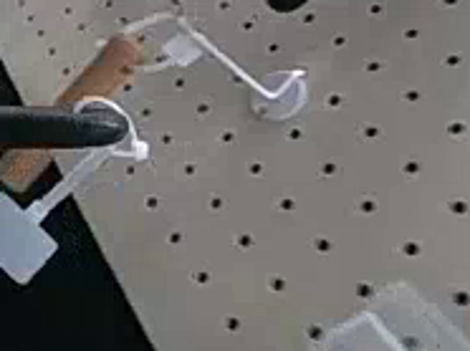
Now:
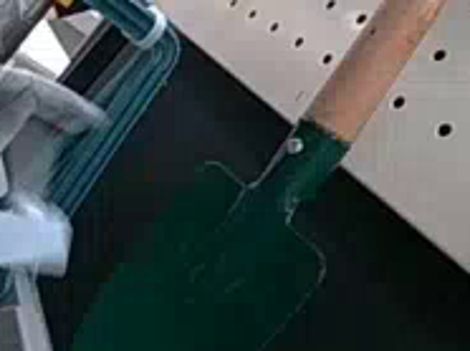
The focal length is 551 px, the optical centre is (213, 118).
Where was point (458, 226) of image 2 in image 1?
[116, 239]
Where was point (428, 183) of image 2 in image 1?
[110, 205]
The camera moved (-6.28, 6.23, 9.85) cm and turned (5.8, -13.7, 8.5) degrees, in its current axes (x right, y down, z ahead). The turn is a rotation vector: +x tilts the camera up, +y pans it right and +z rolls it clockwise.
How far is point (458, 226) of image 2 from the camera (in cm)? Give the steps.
Match in image 1: (116, 239)
Lens distortion: small
Corrected for the turn = (116, 239) rotated by (-5.8, 13.7, -8.5) degrees = (271, 301)
Shift in x = 271 - 458 = -187 px
Pixels from centre = 271 - 213 = 58 px
Depth = (focal length * move right - pixels from centre * move ahead) / shift = (551 * (-6.28) - 58 * 9.85) / (-187) = (-3460.28 - 571.3) / (-187) = -4031.58 / (-187) = 21.6 cm
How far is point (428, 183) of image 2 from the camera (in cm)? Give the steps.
Match in image 1: (110, 205)
Lens distortion: small
Corrected for the turn = (110, 205) rotated by (-5.8, 13.7, -8.5) degrees = (260, 267)
Shift in x = 260 - 428 = -168 px
Pixels from centre = 260 - 213 = 47 px
Depth = (focal length * move right - pixels from centre * move ahead) / shift = (551 * (-6.28) - 47 * 9.85) / (-168) = (-3460.28 - 462.95) / (-168) = -3923.23 / (-168) = 23.4 cm
